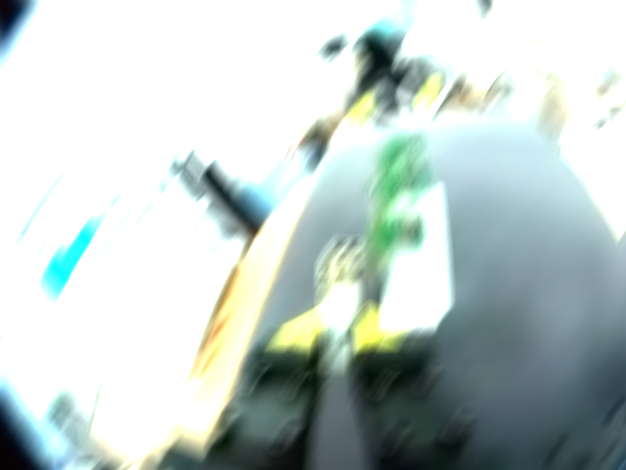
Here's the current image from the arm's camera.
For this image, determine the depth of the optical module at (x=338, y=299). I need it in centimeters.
Around 10.5 cm.
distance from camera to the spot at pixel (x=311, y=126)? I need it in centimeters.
225.9 cm, roughly.
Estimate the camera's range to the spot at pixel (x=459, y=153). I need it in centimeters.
About 43.9 cm.
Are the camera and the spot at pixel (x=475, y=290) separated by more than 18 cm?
yes
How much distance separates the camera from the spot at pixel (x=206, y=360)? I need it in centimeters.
Its depth is about 123.8 cm.
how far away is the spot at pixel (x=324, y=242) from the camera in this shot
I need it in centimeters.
Looks like 45.0 cm.
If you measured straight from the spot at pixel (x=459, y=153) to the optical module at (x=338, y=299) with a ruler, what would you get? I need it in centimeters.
50.6 cm
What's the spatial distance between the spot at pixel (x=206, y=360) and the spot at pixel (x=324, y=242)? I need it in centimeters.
Around 130.4 cm.
